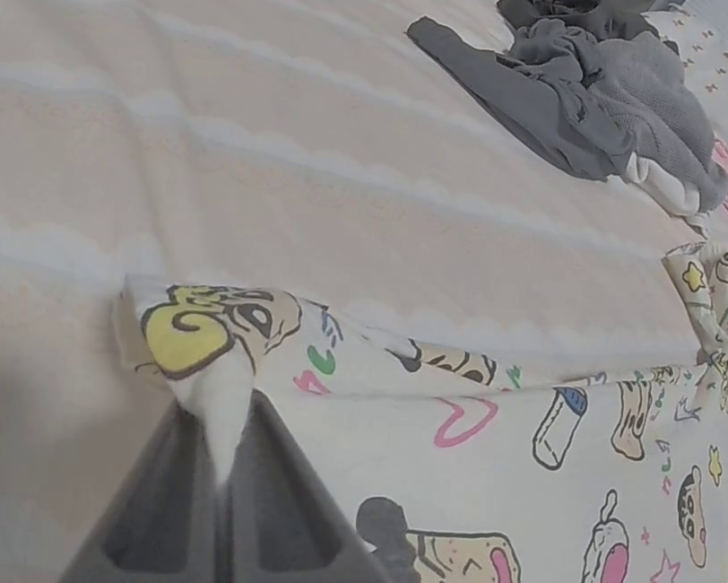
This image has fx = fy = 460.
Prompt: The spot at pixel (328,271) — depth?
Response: 17.2 cm

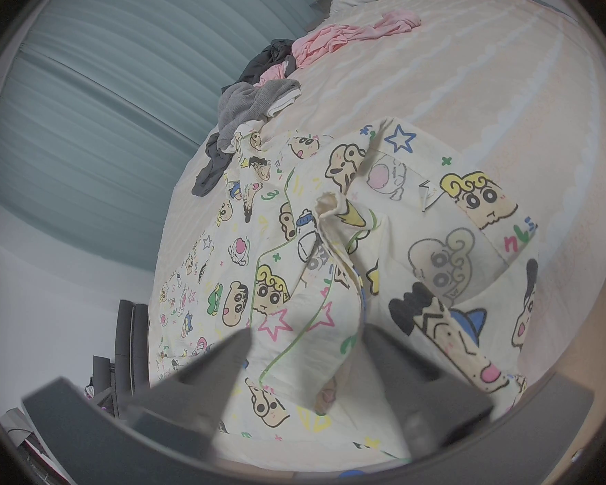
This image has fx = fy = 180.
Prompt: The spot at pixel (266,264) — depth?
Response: 16.3 cm

